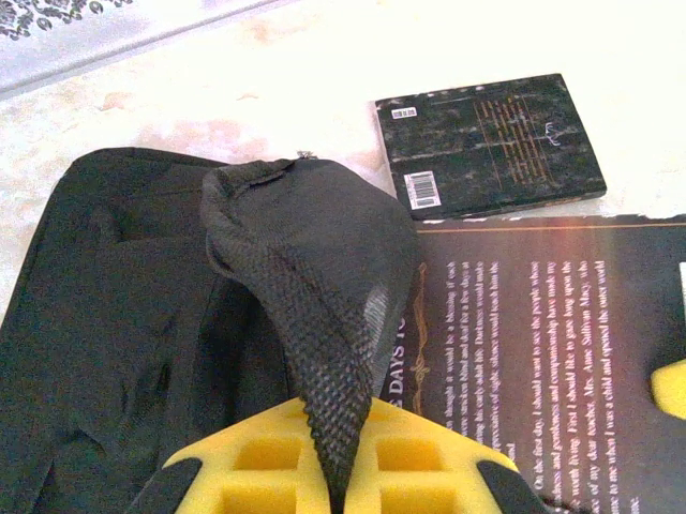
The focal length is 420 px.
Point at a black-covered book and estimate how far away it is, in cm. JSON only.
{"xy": [501, 147], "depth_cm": 43.0}
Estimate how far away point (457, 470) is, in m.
0.06
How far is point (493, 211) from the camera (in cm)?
41.1
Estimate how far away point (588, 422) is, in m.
0.16
